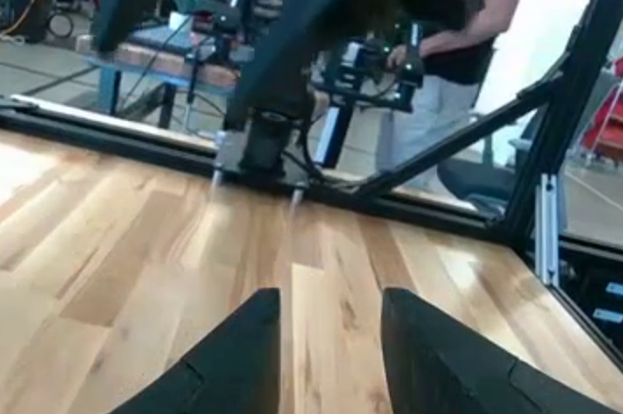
(1) how far left-right is the dark shirt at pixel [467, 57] relative to the hand
Solution: right: 6.6 centimeters
(2) Is the dark shirt beyond where the jaws end up after a 30 centimeters advance along their pointing direction? (Y/N)
Solution: N
(3) Up or down, going by the wrist camera, to point the end effector at the dark shirt?
Solution: up
